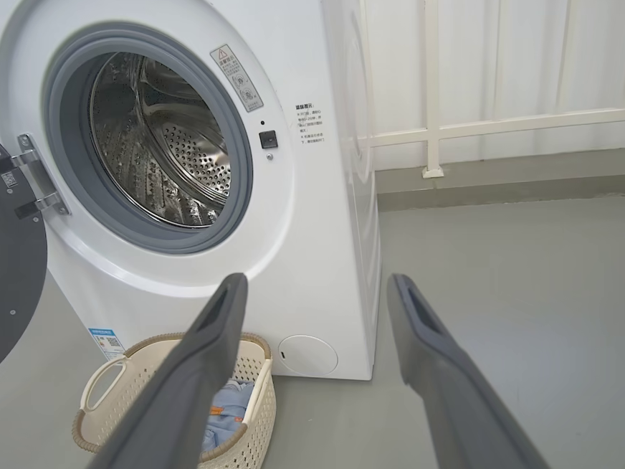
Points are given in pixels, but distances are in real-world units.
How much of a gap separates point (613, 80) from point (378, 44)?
708 mm

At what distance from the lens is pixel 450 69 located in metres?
1.116

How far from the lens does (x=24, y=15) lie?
41.7 centimetres

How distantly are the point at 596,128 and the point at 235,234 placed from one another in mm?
1278

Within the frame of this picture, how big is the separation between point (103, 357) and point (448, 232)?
3.185 feet

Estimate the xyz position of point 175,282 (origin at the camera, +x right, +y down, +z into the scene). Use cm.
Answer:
(-24.0, 8.3, 61.2)

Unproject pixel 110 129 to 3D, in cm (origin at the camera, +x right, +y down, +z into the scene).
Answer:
(-37.5, -19.4, 63.4)

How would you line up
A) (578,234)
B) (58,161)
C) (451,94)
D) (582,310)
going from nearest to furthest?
(58,161) → (582,310) → (578,234) → (451,94)

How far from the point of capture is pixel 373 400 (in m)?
0.606

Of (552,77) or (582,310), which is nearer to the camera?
(582,310)

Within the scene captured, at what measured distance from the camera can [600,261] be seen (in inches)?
32.26

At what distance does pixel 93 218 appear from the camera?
0.578m

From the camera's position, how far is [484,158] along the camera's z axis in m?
1.287

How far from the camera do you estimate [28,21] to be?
0.424m

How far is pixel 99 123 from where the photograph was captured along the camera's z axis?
59.7 centimetres

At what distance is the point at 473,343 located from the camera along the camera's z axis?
678 mm

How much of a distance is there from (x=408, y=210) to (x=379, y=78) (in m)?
0.449

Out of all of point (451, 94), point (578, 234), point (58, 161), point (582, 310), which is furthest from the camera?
point (451, 94)

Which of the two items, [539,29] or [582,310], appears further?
[539,29]

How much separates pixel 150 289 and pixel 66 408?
0.345m

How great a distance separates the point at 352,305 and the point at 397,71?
0.888 meters

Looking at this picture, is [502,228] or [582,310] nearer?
[582,310]

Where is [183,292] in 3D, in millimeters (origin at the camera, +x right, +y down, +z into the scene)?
(-225, 101, 608)
